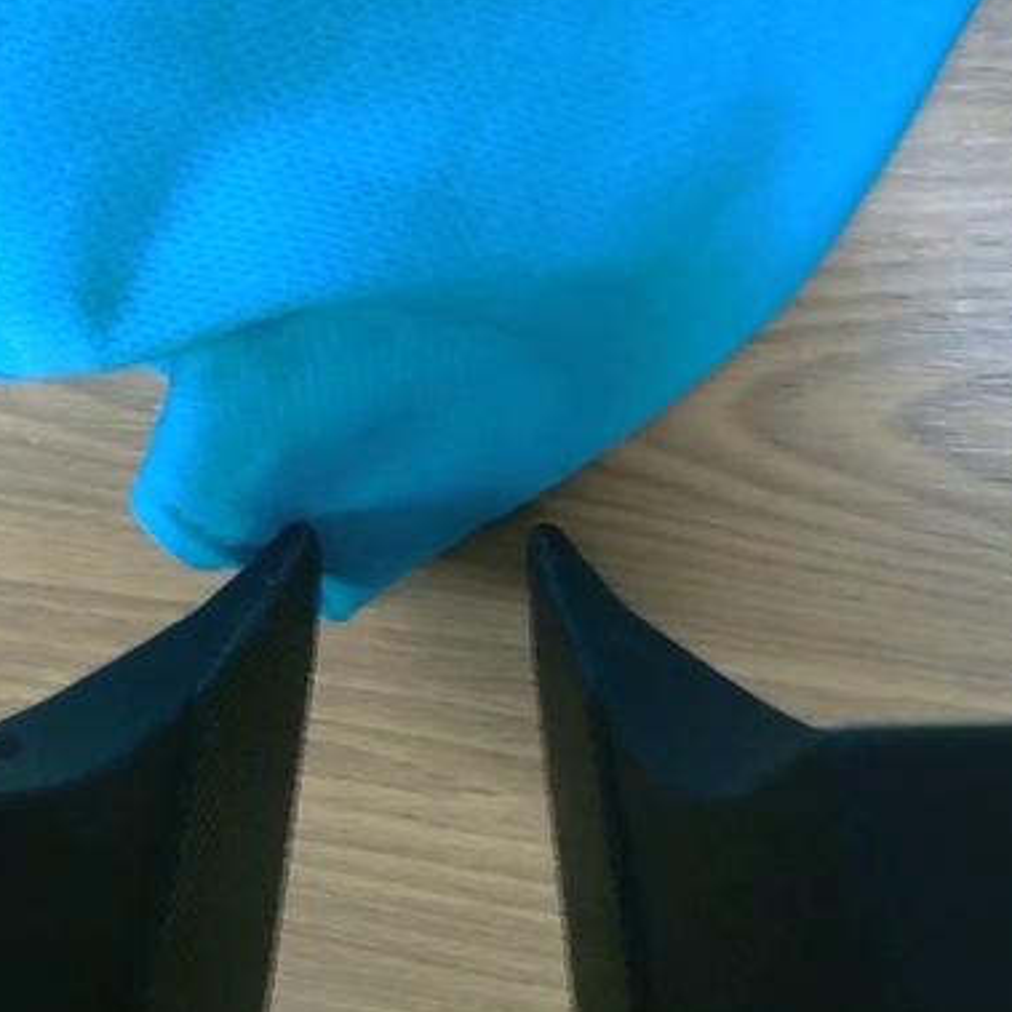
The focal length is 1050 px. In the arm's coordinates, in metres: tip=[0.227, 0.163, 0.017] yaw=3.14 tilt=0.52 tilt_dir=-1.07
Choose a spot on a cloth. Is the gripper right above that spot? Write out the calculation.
Cloth: at (415, 110)
Spot straight below the gripper: (418, 550)
Offset right in the image ≈ 0.007 m
Offset up in the image ≈ 0.063 m
Image right, in the arm's axes = (cos(yaw), sin(yaw)) = (cos(3.14), sin(3.14)) = (-1.000, 0.002)
Image up, in the arm's axes = (-sin(yaw), cos(yaw)) = (-0.002, -1.000)
Move = offset right × image right + offset up × image up = 0.007 × (-1.000, 0.002) + 0.063 × (-0.002, -1.000) = (-0.007, -0.063) m
Goal = tip + move = (0.227, 0.163) + (-0.007, -0.063) = (0.220, 0.100) m
Length of the move = √((-0.007)² + (-0.063)²) = 0.063 m
Lined up (within 0.02 m)? 0.063 ≥ 0.02, so no
